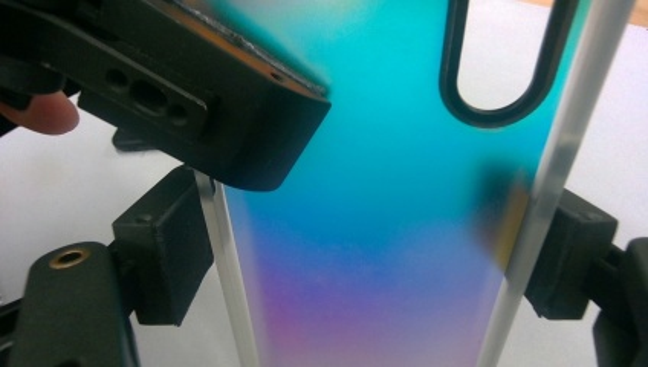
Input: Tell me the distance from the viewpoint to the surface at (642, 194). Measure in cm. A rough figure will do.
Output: 19 centimetres
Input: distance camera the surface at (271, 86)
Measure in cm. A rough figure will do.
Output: 5 centimetres
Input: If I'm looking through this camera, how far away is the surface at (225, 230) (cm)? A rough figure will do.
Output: 8 centimetres
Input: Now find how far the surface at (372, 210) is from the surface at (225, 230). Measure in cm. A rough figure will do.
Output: 3 centimetres
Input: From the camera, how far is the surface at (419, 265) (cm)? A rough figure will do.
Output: 8 centimetres
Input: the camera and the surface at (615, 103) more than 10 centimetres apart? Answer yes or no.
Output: yes
